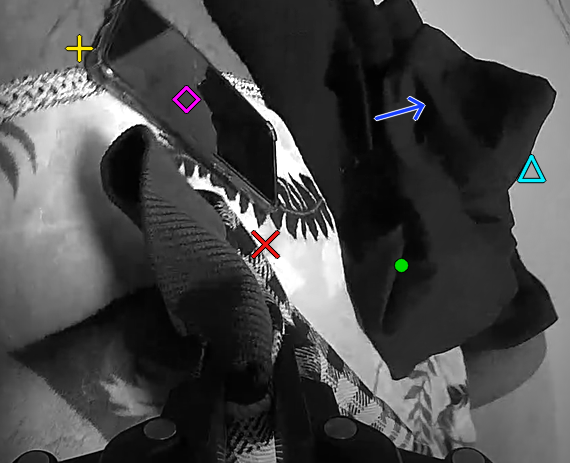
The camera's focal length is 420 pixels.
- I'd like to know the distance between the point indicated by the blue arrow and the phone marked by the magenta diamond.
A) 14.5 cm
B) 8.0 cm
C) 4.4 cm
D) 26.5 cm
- D)
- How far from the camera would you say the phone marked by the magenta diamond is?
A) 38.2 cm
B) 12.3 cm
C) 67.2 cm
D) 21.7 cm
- D)
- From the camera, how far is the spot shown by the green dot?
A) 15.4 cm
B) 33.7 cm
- B)
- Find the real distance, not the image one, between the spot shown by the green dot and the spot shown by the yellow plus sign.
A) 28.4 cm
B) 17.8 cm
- A)
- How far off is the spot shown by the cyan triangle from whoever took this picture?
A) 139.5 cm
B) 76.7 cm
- B)
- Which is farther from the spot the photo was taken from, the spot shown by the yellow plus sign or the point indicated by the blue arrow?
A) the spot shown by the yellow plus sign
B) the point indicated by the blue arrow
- B)
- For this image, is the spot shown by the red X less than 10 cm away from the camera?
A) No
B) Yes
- A)
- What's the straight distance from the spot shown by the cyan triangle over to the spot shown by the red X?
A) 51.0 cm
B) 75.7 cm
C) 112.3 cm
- B)
